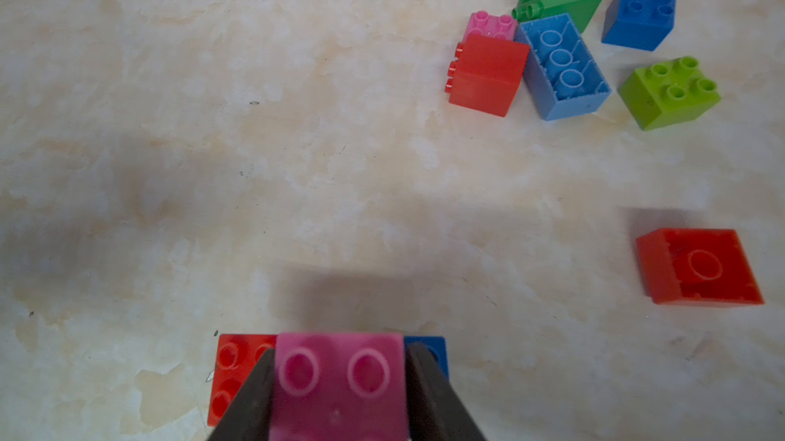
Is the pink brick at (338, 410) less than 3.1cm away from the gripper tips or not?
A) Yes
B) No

A

